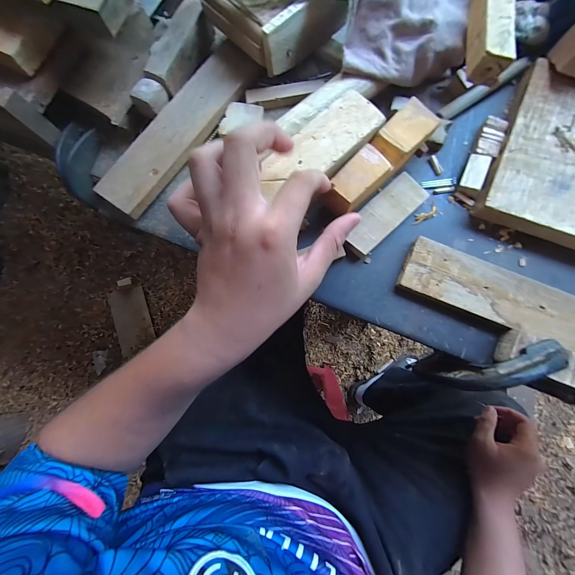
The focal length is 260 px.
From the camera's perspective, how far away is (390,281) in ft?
0.776

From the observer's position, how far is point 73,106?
10.18 inches

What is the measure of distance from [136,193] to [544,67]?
1.265 feet

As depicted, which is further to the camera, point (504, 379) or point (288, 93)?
point (288, 93)

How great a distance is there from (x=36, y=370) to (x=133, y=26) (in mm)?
960

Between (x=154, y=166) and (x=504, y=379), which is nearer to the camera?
(x=504, y=379)

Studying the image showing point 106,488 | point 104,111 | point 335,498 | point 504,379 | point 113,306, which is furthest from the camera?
point 113,306

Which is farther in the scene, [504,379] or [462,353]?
[462,353]

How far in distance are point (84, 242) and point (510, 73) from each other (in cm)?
104.8

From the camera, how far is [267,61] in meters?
0.237

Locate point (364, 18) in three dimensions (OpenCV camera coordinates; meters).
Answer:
(0.065, -0.228, 0.223)

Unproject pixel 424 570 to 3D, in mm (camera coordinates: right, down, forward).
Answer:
(183, 379, 352)

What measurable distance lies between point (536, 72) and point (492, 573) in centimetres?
54.7

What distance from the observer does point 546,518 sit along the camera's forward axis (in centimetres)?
89.4

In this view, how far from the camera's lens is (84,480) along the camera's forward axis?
8.21 inches

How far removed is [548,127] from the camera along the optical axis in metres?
0.231

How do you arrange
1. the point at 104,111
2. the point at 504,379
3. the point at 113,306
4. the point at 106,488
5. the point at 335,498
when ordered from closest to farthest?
the point at 504,379 → the point at 106,488 → the point at 104,111 → the point at 335,498 → the point at 113,306

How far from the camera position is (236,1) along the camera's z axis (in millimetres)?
223

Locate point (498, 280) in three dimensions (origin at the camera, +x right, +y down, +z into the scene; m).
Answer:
(0.179, -0.006, 0.223)

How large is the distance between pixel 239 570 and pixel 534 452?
0.414 meters

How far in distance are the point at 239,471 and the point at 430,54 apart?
0.480 meters

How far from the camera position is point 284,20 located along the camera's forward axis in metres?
0.217

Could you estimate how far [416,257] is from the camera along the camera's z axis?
0.228 m
